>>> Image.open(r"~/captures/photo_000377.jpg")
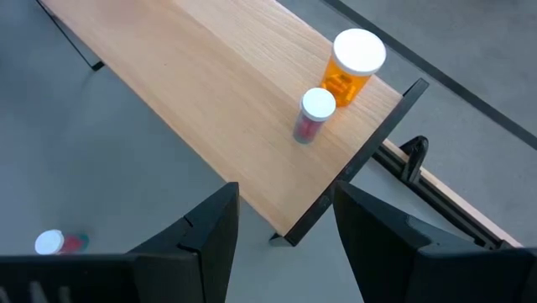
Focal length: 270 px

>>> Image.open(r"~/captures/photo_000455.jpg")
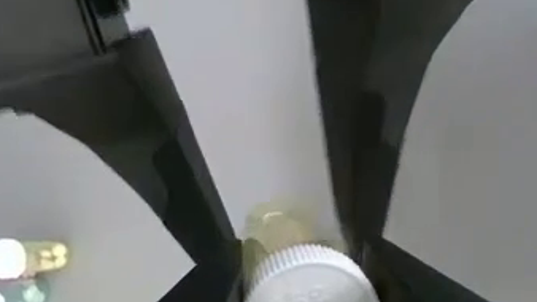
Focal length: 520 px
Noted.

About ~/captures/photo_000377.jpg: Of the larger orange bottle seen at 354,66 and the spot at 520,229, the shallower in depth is the larger orange bottle seen at 354,66.
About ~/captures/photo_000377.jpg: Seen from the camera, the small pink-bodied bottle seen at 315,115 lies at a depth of 21.0 cm.
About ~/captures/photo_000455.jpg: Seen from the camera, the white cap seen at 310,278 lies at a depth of 9.0 cm.
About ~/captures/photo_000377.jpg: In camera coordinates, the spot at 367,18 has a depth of 165.4 cm.
